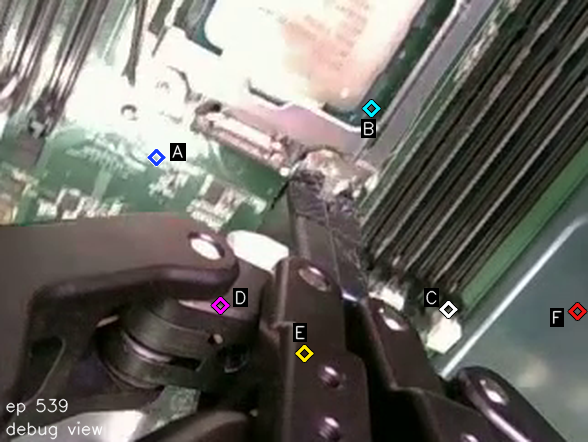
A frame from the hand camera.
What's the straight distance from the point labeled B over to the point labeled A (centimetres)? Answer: 5.9
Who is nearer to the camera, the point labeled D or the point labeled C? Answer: point labeled D
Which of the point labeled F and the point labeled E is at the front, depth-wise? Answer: point labeled E
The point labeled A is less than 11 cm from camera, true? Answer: No.
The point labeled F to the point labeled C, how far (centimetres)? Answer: 3.6
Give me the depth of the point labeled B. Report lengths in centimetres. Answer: 19.0
